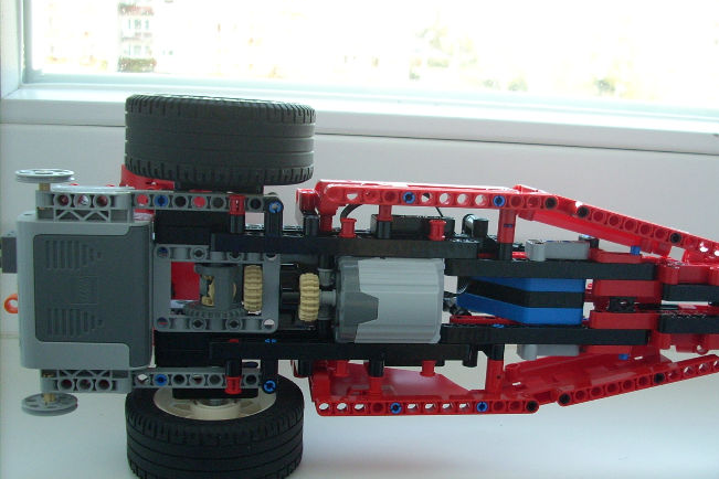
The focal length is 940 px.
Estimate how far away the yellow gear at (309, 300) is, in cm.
41.8
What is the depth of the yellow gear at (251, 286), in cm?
43.2
